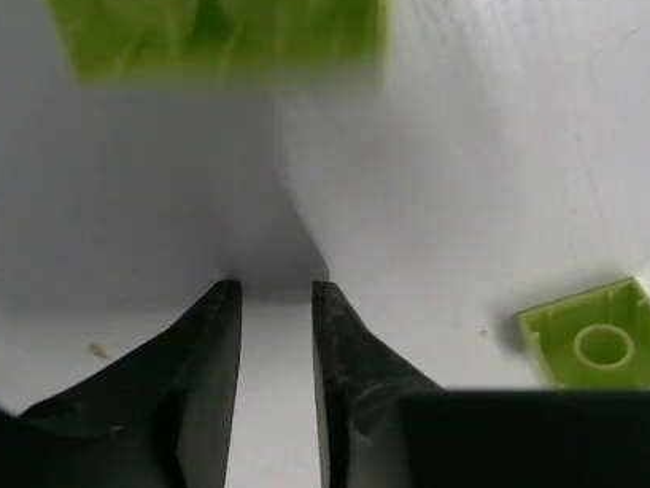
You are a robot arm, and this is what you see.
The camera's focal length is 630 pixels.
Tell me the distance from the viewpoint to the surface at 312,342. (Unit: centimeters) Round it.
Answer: 16 centimeters
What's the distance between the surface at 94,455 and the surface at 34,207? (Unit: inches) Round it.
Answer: 3 inches
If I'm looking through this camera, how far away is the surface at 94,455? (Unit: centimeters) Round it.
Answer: 5 centimeters
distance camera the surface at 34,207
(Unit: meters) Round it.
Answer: 0.13 meters
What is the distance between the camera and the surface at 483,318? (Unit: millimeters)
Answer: 168 millimeters
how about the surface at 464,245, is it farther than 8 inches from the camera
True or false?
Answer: false
